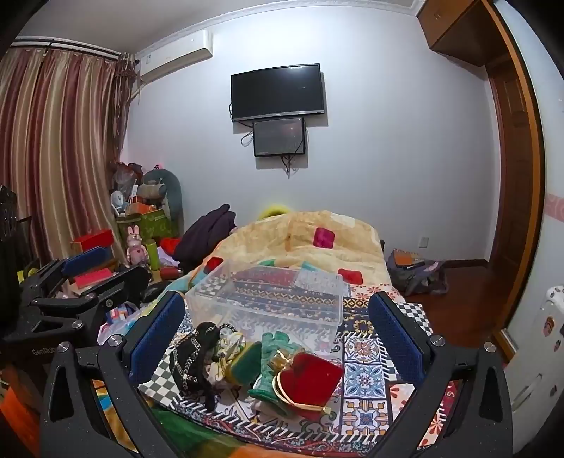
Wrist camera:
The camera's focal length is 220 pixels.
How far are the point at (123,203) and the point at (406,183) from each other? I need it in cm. distance from the point at (123,203) to the point at (406,183) is roughly 249.1 cm
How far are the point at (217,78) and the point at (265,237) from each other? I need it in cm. distance from the point at (217,78) to the point at (265,237) is roughly 157.8 cm
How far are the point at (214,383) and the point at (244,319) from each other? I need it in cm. distance from the point at (214,383) to the point at (244,319) is roughly 12.3 cm
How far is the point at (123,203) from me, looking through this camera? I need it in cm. Along the camera's viewing axis, the point at (123,203) is 167.5 cm out.
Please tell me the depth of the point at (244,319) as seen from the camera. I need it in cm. The range from the camera to the point at (244,319) is 32.2 cm.
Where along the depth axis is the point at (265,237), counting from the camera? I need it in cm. Looking through the camera, the point at (265,237) is about 94.0 cm away.
